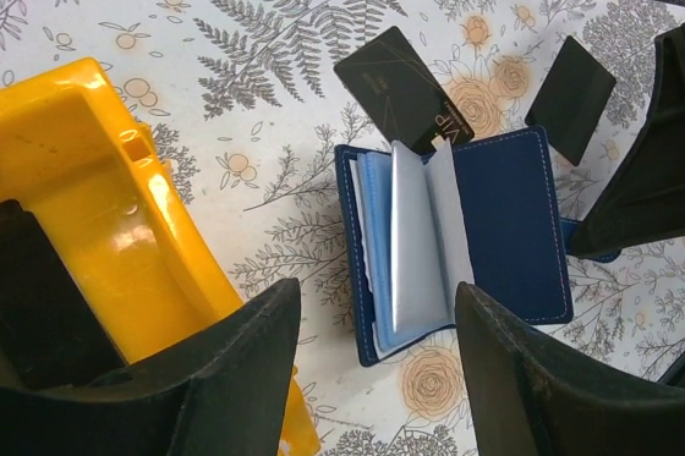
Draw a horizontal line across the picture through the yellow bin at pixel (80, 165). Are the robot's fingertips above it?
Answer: No.
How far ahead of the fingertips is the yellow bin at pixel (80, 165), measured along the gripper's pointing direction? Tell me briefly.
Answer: The yellow bin: 7.6 cm.
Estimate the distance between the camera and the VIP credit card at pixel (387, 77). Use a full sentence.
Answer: The camera is 28.9 cm from the VIP credit card at pixel (387, 77).
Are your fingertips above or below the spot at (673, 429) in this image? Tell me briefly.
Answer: The fingertips appear above the spot at (673, 429) in the image.
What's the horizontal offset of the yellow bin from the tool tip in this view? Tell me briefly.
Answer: Best guess: 13.3 cm to the left.
